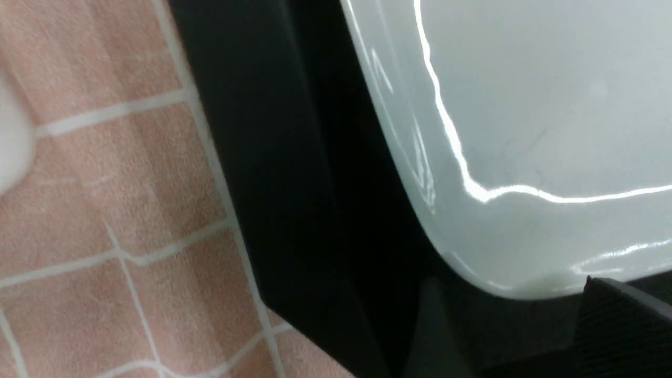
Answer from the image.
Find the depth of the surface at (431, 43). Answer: About 131 mm
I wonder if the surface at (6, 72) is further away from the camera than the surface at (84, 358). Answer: No
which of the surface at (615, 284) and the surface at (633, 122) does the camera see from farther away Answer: The surface at (633, 122)
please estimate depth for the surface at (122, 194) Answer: About 131 mm
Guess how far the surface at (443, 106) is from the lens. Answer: About 136 mm
